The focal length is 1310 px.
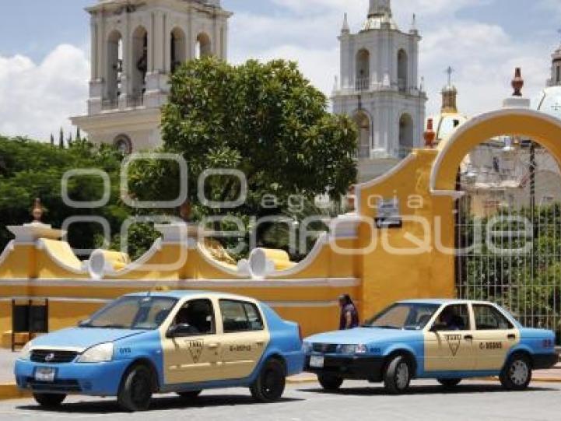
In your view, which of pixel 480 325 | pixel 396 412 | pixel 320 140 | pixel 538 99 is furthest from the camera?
pixel 538 99

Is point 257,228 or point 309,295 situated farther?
point 257,228

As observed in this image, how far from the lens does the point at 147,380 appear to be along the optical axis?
14.8 m

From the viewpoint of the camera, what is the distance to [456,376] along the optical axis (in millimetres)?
18468

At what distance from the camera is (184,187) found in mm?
41438

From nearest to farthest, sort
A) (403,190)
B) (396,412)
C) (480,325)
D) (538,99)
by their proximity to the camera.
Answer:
(396,412), (480,325), (403,190), (538,99)

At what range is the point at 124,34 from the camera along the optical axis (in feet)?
251

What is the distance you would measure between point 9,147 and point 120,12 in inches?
1004

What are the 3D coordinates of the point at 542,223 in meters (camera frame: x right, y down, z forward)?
(4.84, 0.24, 24.20)

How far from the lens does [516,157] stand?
25.2m

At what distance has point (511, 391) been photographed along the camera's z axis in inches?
744

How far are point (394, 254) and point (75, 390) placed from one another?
34.0 ft

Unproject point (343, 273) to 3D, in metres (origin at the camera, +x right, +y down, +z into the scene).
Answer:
(1.15, 1.15, 24.00)

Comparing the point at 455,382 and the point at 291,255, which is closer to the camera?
the point at 455,382

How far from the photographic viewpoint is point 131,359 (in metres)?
14.5

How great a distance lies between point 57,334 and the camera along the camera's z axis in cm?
1506

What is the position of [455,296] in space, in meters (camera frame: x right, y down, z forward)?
(3.16, 1.56, 23.61)

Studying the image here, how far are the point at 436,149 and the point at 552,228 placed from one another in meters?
2.64

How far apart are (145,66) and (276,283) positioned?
54.1m

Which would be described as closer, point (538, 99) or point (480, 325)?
point (480, 325)

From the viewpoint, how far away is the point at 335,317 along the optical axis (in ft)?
79.2

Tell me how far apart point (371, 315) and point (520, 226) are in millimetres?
3250

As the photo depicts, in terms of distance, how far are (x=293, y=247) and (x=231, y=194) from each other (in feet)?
8.63
